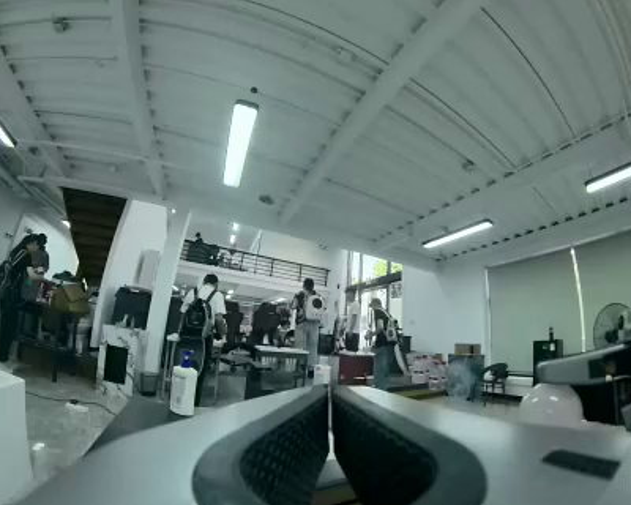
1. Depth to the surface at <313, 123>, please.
2313 millimetres
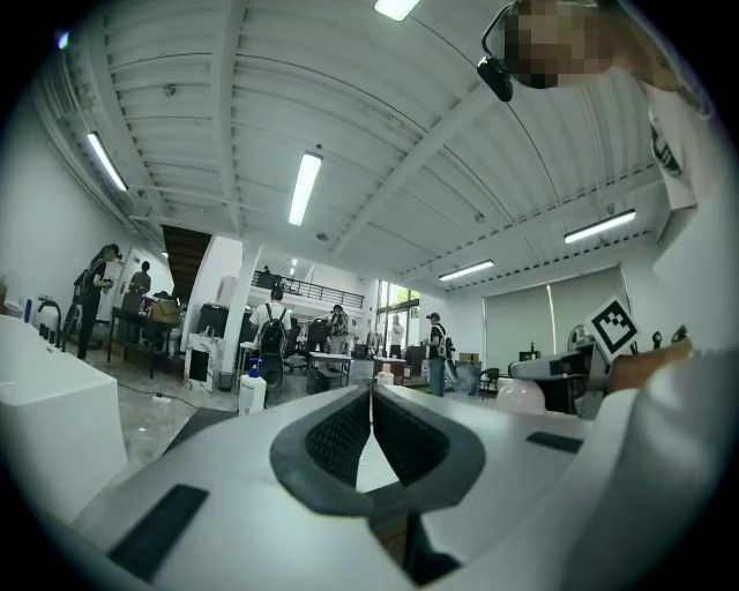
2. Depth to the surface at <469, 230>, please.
2722 millimetres
